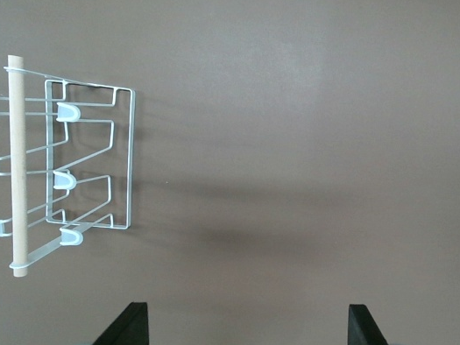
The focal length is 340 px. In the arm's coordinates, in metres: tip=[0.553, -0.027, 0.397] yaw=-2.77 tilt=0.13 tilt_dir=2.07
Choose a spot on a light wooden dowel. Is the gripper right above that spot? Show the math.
Light wooden dowel: pixel (17, 94)
Going straight down, the gripper lands at: (261, 166)
Error right in the picture ~ -0.255 m
Error up in the picture ~ 0.117 m
Picture right, in the arm's axes = (cos(yaw), sin(yaw)) = (cos(-2.77), sin(-2.77)) = (-0.932, -0.363)
Picture up, in the arm's axes = (-sin(yaw), cos(yaw)) = (0.363, -0.932)
Move = error right * picture right + error up * picture up = -0.255 * (-0.932, -0.363) + 0.117 * (0.363, -0.932) = (0.280, -0.016) m
Goal = tip + move = (0.553, -0.027) + (0.280, -0.016) = (0.833, -0.043) m
Length of the move = sqrt(0.280**2 + (-0.016)**2) = 0.280 m
Lined up (within 0.02 m)? 0.280 >= 0.02, so no
